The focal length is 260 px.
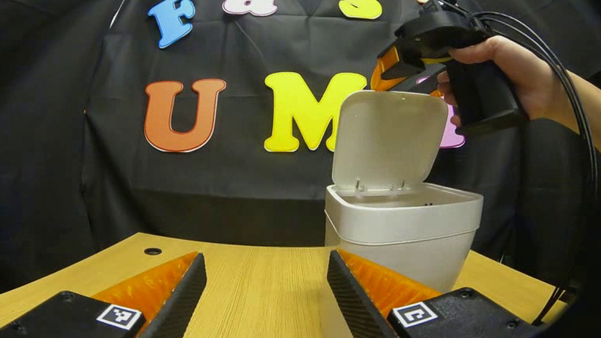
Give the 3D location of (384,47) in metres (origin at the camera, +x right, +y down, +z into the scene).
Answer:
(0.359, -0.546, 0.866)

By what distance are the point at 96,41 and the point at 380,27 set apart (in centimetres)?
122.5

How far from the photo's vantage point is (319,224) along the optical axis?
31.87 inches

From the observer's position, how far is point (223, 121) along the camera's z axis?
80.7cm

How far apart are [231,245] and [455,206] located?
68.0 centimetres

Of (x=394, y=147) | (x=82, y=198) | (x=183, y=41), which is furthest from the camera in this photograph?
(x=183, y=41)

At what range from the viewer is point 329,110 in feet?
2.74

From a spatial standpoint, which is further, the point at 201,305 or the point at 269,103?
the point at 269,103

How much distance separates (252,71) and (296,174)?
1.454 feet

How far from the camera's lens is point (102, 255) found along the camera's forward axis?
496mm

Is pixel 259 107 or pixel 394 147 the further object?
pixel 259 107

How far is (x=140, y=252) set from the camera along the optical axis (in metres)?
0.58

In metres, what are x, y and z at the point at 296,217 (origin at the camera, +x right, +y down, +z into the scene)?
(-0.009, 0.180, 0.803)

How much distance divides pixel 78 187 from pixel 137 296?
3.100 feet

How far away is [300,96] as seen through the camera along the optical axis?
0.83 m

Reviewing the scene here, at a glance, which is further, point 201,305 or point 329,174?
point 329,174

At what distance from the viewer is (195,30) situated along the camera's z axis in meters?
0.80

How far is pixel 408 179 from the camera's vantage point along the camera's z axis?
434mm

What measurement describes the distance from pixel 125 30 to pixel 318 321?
1311 mm

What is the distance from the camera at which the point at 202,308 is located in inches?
15.28

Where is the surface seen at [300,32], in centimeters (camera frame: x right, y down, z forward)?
(1.4, -59.4, 83.6)

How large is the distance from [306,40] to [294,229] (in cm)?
78.0

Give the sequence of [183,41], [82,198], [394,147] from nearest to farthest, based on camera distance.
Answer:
[394,147], [82,198], [183,41]
